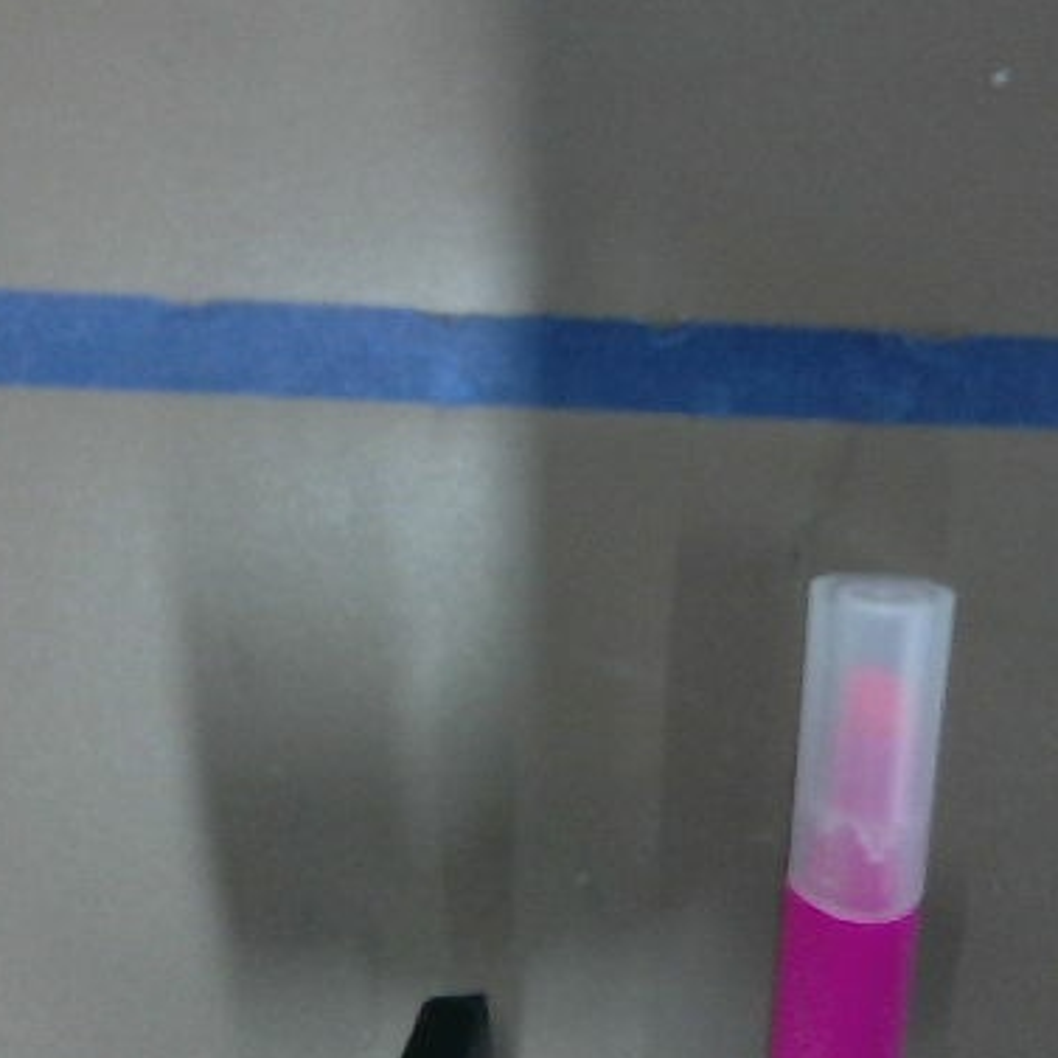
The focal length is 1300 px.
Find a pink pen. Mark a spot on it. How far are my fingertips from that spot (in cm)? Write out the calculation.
Where the fingertips would meet: at (790, 1047), depth ≈ 16.0 cm
Pink pen: at (879, 630), depth ≈ 14.4 cm
Ahead = object depth - fingertip depth = 14.4 - 16.0 = -1.6 cm
Right of the fingertips ≈ 0.9 cm
Down from the fingertips ≈ -5.2 cm
Straight-line distance = √(ahead² + right² + down²) = √((-1.6)² + 0.9² + (-5.2)²) = 5.5 cm
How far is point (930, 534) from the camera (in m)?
0.15
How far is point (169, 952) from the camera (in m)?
0.15
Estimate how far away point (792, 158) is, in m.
0.14
